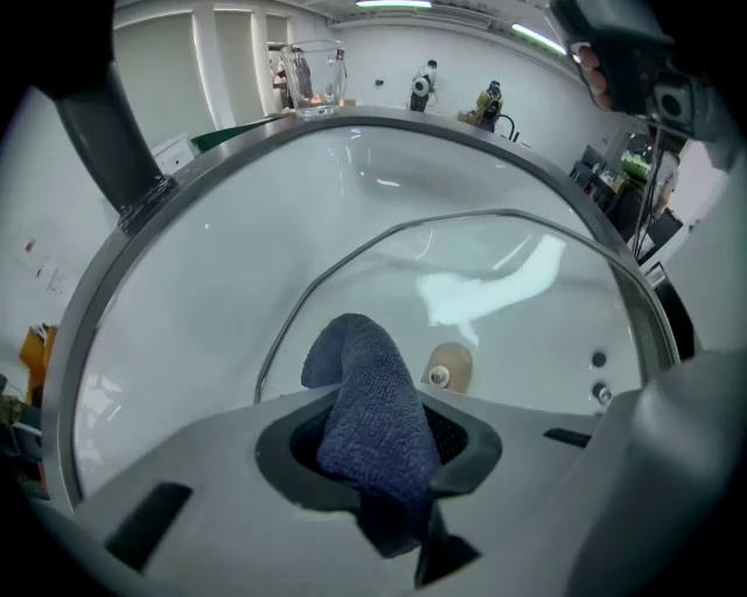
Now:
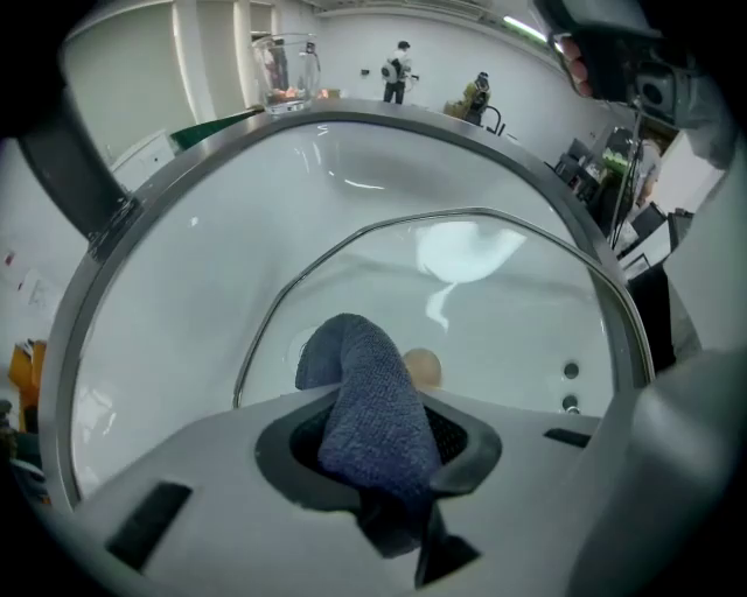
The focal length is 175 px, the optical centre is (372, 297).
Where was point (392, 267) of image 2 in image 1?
[420, 266]
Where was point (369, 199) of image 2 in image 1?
[397, 201]
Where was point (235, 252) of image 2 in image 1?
[269, 241]
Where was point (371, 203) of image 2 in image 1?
[399, 204]
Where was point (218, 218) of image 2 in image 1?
[255, 206]
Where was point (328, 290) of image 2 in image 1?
[356, 287]
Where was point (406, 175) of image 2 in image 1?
[433, 178]
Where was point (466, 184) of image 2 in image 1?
[489, 186]
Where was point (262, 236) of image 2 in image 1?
[295, 228]
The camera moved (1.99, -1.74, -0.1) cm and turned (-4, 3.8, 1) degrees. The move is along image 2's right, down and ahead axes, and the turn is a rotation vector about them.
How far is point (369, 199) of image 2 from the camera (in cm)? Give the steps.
In image 1: (397, 201)
Lens distortion: too large to triangulate
Depth ≈ 20.1 cm
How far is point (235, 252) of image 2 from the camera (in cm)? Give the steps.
In image 1: (269, 241)
Lens distortion: too large to triangulate
Depth ≈ 12.7 cm
